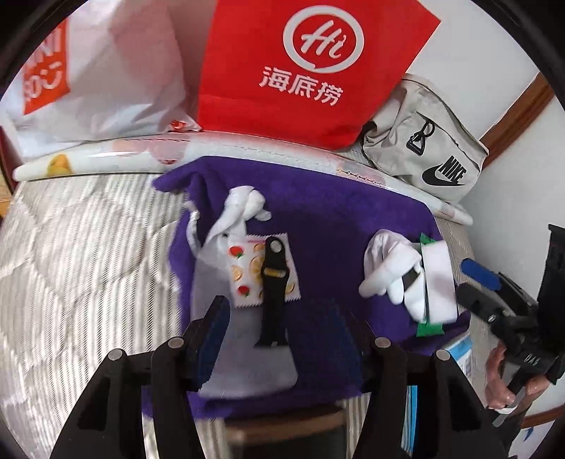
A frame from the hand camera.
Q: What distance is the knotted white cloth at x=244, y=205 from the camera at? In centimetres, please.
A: It's roughly 18.8 centimetres from the lens.
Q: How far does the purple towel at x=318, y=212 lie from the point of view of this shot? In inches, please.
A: The camera is 9.2 inches from the purple towel at x=318, y=212.
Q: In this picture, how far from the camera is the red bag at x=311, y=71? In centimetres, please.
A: Its depth is about 17.7 centimetres.
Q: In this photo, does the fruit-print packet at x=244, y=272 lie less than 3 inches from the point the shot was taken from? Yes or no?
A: no
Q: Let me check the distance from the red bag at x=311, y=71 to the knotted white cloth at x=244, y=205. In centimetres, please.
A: Somewhere around 16.7 centimetres.
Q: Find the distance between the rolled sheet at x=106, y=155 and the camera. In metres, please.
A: About 0.152 metres.
